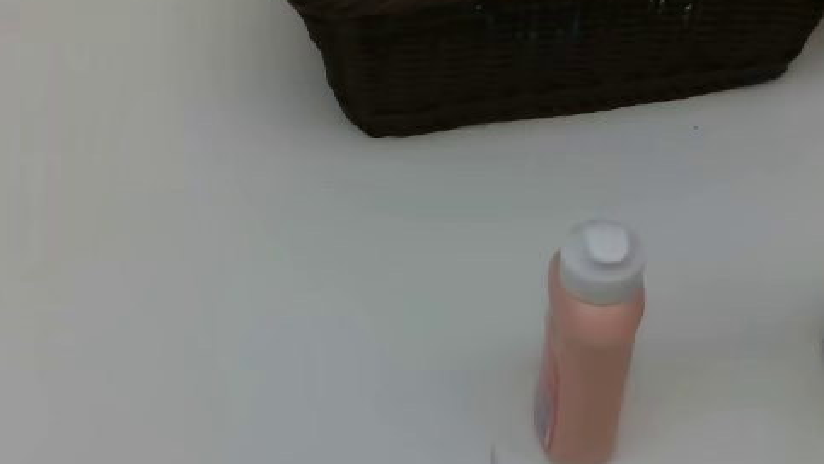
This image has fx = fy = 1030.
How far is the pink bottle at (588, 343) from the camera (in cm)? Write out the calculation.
Actual size ≈ 3.1 cm
Edges: (547, 340), (632, 348)
Size in pixels = √((632 - 547)² + (348 - 340)²) = 85 px
Distance from the camera = focal length · actual size / size in pixels = 1030 · 3.1 / 85 = 37.6 cm
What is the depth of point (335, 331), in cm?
47.0
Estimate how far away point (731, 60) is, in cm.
53.7
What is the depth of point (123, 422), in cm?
44.4
